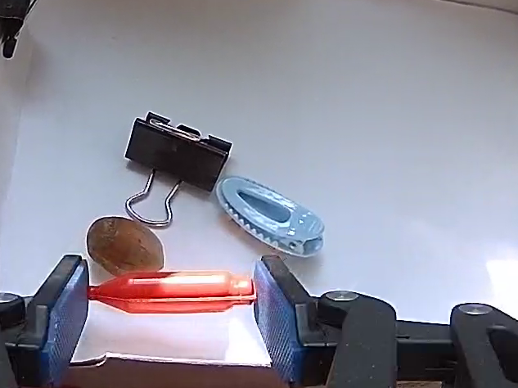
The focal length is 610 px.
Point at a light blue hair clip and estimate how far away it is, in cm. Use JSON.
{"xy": [268, 217], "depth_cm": 19.5}
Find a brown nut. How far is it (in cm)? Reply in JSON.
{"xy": [123, 245], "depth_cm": 17.7}
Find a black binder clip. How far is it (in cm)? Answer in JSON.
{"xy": [176, 150], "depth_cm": 20.5}
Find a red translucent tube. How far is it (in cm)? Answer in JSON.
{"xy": [173, 290], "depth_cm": 15.1}
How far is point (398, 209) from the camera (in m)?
0.219
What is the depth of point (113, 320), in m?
0.175
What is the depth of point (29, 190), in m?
0.200
